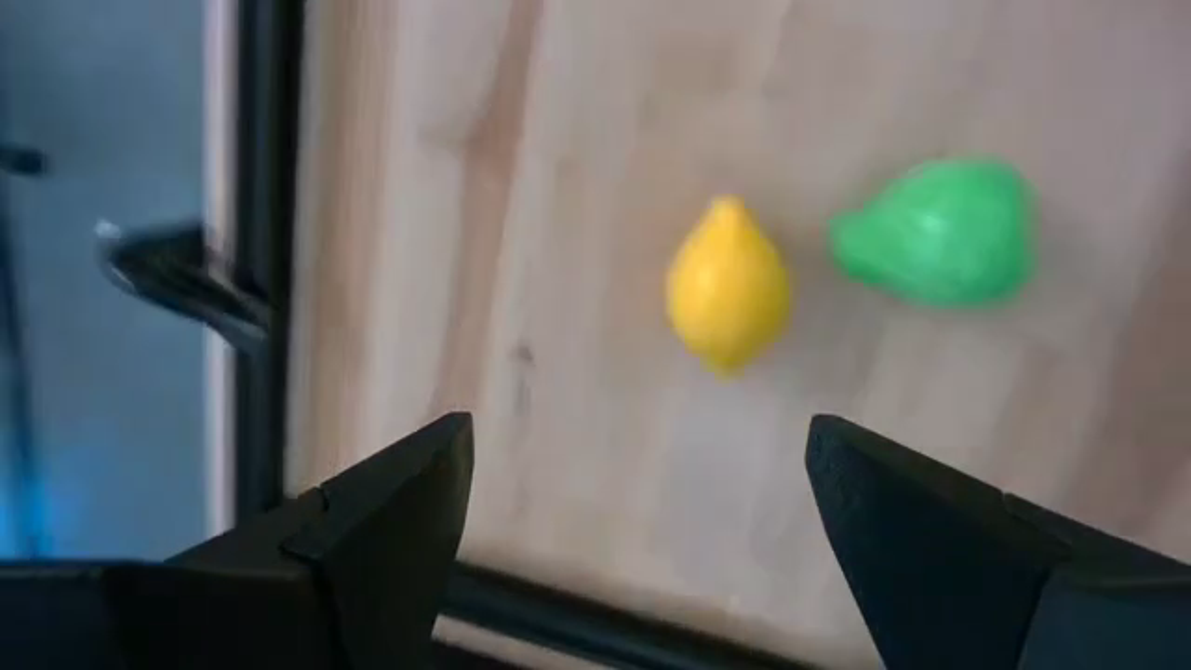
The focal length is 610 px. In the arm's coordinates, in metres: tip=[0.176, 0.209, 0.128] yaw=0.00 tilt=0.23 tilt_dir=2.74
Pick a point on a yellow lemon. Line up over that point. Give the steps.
Yellow lemon: at (726, 287)
Going straight down, the gripper lands at: (695, 316)
Offset right in the image ≈ 0.010 m
Offset up in the image ≈ 0.011 m
Image right, in the arm's axes = (cos(yaw), sin(yaw)) = (cos(0.00), sin(0.00)) = (1.000, 0.000)
Image up, in the arm's axes = (-sin(yaw), cos(yaw)) = (0.000, 1.000)
Move = offset right × image right + offset up × image up = 0.010 × (1.000, 0.000) + 0.011 × (0.000, 1.000) = (0.010, 0.011) m
Target = tip + move = (0.176, 0.209) + (0.010, 0.011) = (0.186, 0.220) m
Distance to move = √(0.010² + 0.011²) = 0.015 m
Lined up before moving (within 0.02 m)? 0.015 < 0.02, so yes
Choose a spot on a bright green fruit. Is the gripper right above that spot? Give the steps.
Bright green fruit: at (931, 231)
Going straight down, the gripper lands at: (695, 316)
Offset right in the image ≈ 0.070 m
Offset up in the image ≈ 0.031 m
Image right, in the arm's axes = (cos(yaw), sin(yaw)) = (cos(0.00), sin(0.00)) = (1.000, 0.000)
Image up, in the arm's axes = (-sin(yaw), cos(yaw)) = (0.000, 1.000)
Move = offset right × image right + offset up × image up = 0.070 × (1.000, 0.000) + 0.031 × (0.000, 1.000) = (0.070, 0.031) m
Target = tip + move = (0.176, 0.209) + (0.070, 0.031) = (0.246, 0.240) m
Distance to move = √(0.070² + 0.031²) = 0.077 m
Lined up (within 0.02 m)? 0.077 ≥ 0.02, so no
